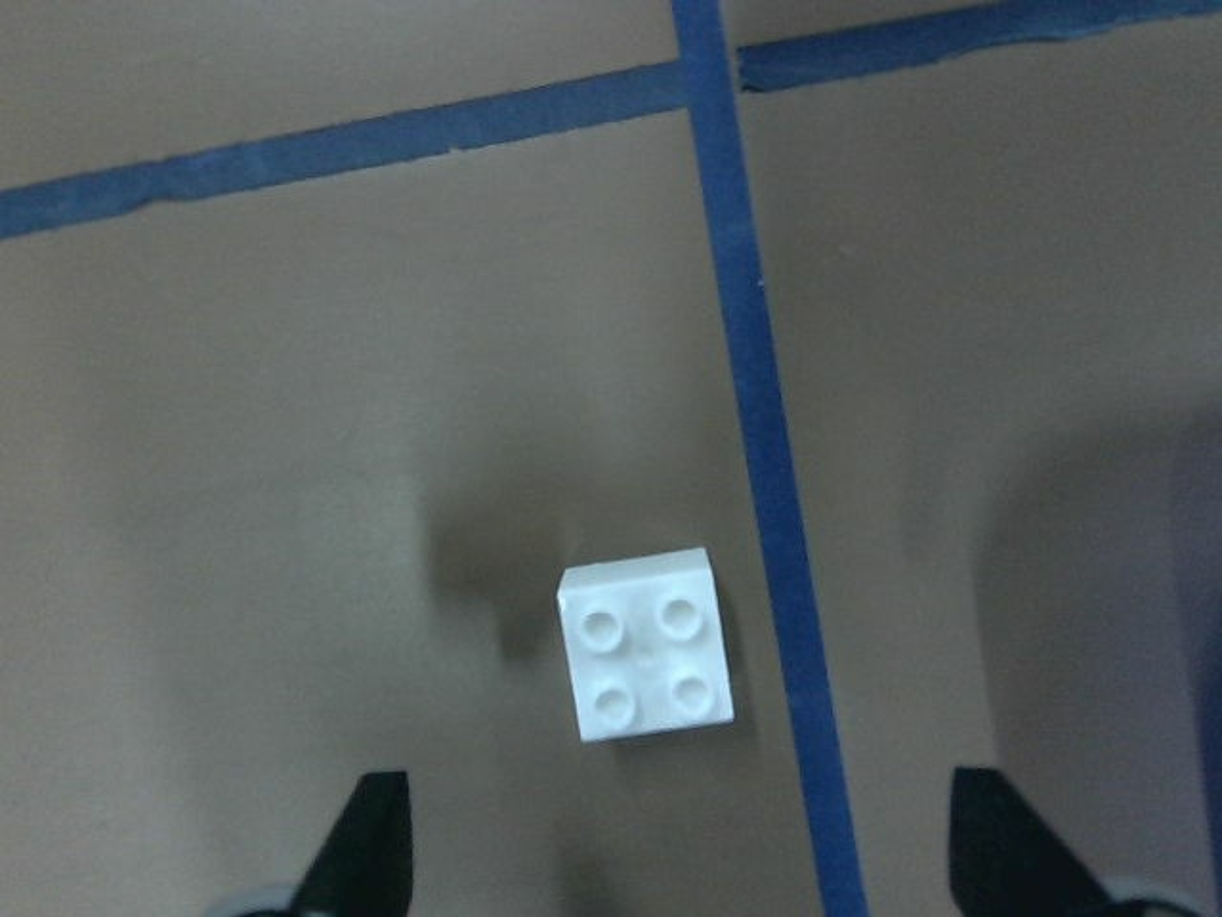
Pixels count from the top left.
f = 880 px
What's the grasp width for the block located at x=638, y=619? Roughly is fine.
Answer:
3cm
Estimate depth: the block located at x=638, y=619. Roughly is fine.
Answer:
18cm
